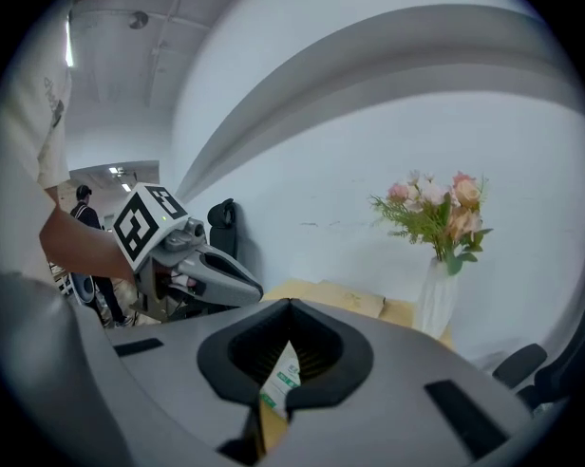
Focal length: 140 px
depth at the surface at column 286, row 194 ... 58.0 cm.
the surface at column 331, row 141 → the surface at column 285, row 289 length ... 57.8 cm.
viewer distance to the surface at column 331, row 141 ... 41.0 cm.
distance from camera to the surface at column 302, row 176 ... 51.2 cm.
